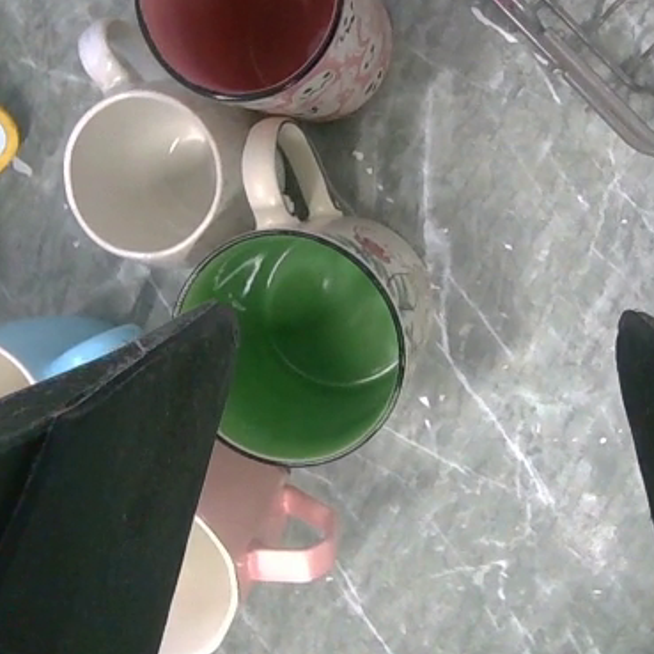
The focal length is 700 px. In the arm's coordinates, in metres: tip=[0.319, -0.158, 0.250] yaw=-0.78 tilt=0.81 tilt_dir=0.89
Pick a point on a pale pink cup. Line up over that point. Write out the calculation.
Pale pink cup: pixel (249, 500)
Spot straight below the gripper: (486, 243)
Gap right in the image ≈ -0.110 m
Gap up in the image ≈ -0.120 m
Image right, in the arm's axes = (cos(yaw), sin(yaw)) = (cos(-0.78), sin(-0.78)) = (0.711, -0.703)
Image up, in the arm's axes = (-sin(yaw), cos(yaw)) = (0.703, 0.711)
Move = gap right × image right + gap up × image up = -0.110 × (0.711, -0.703) + (-0.120) × (0.703, 0.711) = (-0.163, -0.008) m
Target = tip + move = (0.319, -0.158) + (-0.163, -0.008) = (0.156, -0.166) m
Distance to move = √((-0.163)² + (-0.008)²) = 0.163 m
Already lined up (within 0.02 m)? 0.163 ≥ 0.02, so no
